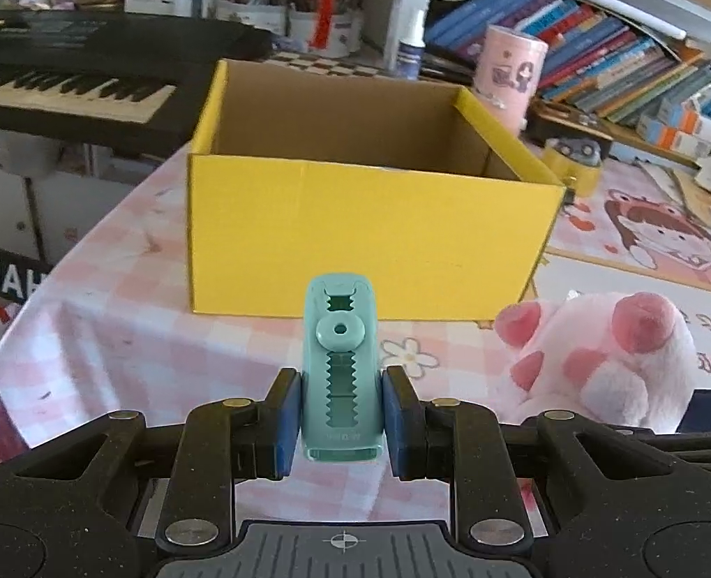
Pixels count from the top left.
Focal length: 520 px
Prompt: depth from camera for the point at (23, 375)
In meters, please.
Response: 0.35 meters

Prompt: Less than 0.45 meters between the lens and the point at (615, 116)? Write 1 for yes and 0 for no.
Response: 0

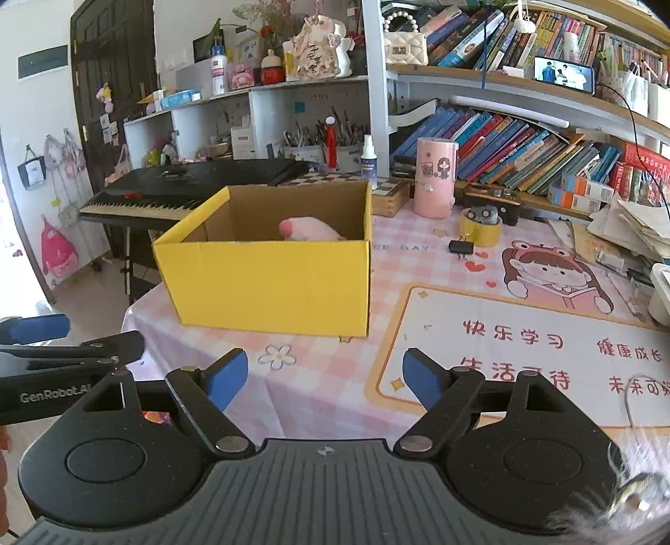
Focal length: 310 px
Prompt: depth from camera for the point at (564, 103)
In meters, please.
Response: 0.51 meters

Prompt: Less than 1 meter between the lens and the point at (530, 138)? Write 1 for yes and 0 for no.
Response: 1

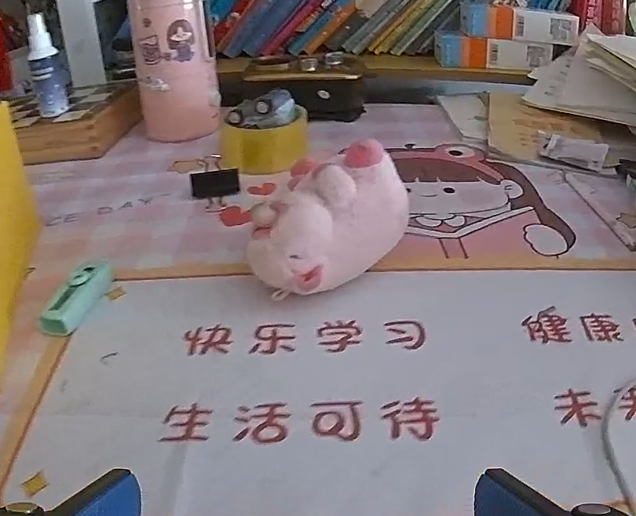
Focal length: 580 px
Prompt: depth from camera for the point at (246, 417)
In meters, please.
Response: 0.28 meters

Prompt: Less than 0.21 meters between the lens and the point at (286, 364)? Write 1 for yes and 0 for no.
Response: 0

